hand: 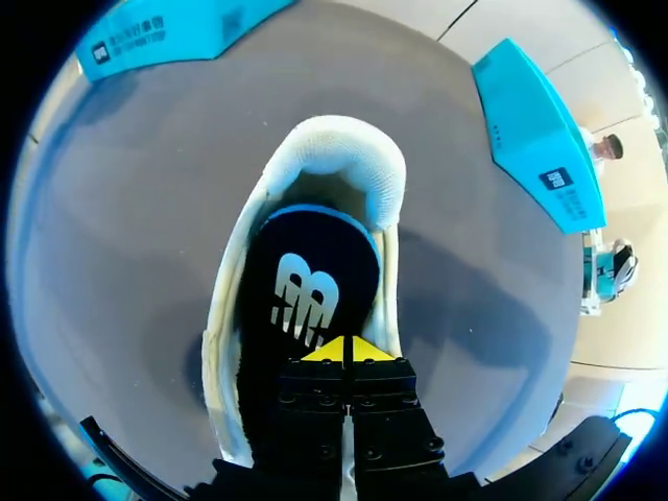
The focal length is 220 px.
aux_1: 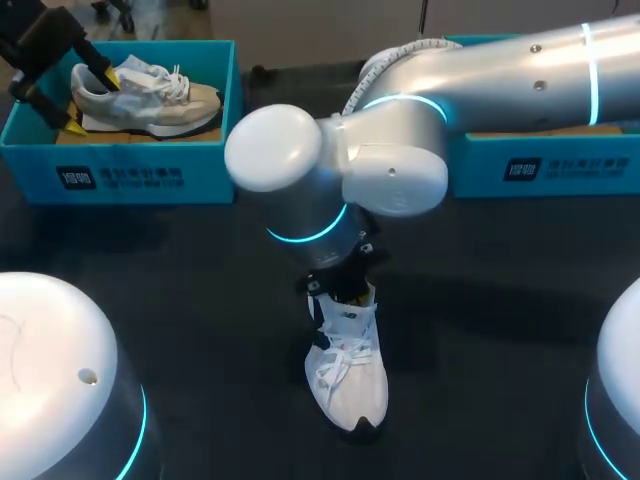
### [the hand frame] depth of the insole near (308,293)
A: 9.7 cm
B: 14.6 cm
A

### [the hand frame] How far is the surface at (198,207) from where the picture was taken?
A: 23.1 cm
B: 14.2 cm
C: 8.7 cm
B

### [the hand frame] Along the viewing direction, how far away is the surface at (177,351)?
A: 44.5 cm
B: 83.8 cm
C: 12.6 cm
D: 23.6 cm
C

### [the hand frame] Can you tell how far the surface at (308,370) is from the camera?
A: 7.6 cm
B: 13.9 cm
A

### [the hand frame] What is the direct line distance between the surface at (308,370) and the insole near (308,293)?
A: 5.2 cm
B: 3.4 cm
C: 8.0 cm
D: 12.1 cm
B

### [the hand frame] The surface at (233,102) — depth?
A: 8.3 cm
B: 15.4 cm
B

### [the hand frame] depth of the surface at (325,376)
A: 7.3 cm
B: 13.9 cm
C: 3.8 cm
A

